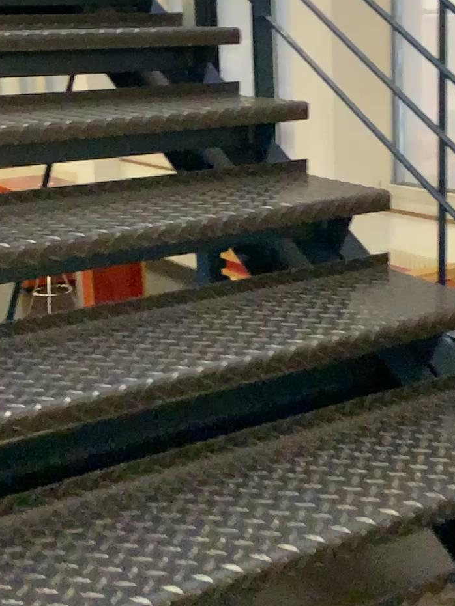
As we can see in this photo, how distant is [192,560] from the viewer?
1.39m

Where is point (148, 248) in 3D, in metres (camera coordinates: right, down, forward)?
(-0.15, -0.10, 1.93)

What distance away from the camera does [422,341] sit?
2018 mm

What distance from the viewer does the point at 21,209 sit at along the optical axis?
1891 millimetres

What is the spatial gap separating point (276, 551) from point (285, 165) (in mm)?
1154

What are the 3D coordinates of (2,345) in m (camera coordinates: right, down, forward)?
(-0.36, 0.07, 1.67)

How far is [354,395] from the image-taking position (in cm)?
199

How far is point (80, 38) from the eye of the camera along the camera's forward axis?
2.33 meters

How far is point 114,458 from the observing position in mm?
1736

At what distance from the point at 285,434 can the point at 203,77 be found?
106cm

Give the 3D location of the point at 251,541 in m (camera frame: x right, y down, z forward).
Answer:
(0.03, 0.32, 1.43)

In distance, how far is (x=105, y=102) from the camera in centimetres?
218

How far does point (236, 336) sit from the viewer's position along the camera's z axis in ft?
5.69

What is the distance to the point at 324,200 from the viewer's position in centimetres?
209
